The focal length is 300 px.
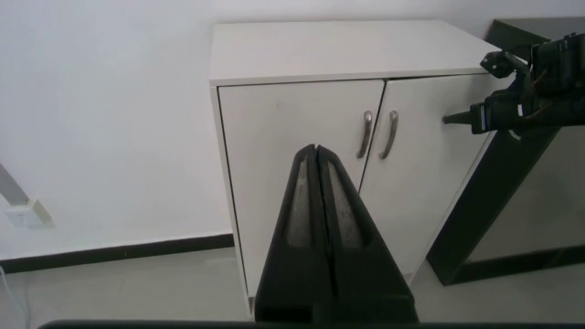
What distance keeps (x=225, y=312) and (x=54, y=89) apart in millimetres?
710

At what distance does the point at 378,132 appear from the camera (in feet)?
1.551

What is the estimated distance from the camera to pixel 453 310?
0.916 meters

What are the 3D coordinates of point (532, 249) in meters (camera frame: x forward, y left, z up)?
(0.896, -0.735, -0.247)

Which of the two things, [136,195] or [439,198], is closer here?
[439,198]

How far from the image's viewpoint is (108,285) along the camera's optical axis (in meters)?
0.917

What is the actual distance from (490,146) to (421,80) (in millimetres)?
411

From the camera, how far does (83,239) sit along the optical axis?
89.3 cm

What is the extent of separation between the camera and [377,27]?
0.580 meters

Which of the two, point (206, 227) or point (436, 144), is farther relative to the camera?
point (206, 227)

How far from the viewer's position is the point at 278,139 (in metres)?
0.445

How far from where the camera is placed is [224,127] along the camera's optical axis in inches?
16.36

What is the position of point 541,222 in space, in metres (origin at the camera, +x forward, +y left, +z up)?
(0.798, -0.679, -0.148)

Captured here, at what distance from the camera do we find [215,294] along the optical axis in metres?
0.913

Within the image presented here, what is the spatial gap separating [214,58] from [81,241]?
80.5 centimetres

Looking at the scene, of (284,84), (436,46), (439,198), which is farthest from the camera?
(439,198)

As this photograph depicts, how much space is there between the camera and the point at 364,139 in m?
0.457

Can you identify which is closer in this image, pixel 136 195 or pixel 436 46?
pixel 436 46

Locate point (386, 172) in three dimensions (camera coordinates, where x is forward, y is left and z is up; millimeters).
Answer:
(542, -174, -8)

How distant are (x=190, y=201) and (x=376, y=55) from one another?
649 mm

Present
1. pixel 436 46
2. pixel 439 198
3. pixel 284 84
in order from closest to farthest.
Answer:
pixel 284 84
pixel 436 46
pixel 439 198

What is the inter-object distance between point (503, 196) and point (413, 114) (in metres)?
0.415

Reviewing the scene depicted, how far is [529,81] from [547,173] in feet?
1.401
